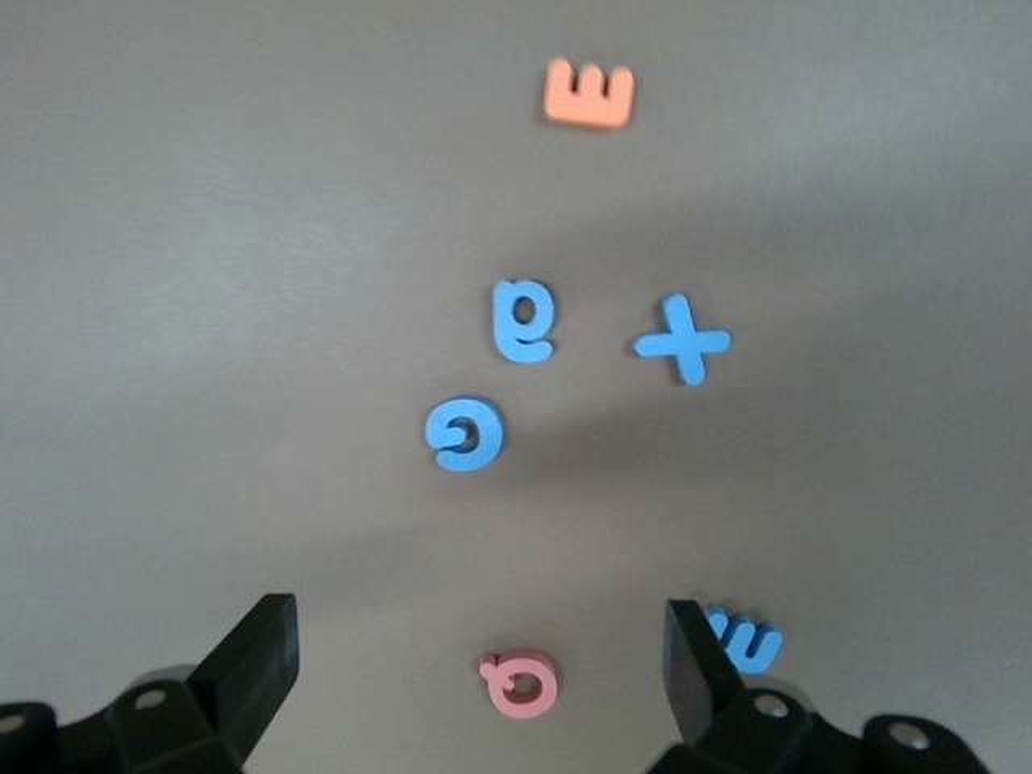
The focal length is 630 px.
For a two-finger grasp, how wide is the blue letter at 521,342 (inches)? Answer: about 0.9 inches
